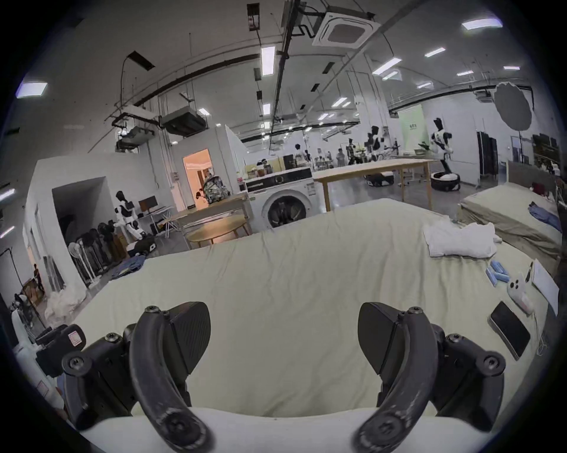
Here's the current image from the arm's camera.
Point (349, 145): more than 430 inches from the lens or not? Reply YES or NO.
NO.
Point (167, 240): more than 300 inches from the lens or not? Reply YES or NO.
NO.
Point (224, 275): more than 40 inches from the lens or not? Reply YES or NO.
NO.
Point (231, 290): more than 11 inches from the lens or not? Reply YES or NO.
YES.
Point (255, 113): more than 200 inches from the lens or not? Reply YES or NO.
YES.
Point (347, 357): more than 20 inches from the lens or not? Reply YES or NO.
NO.
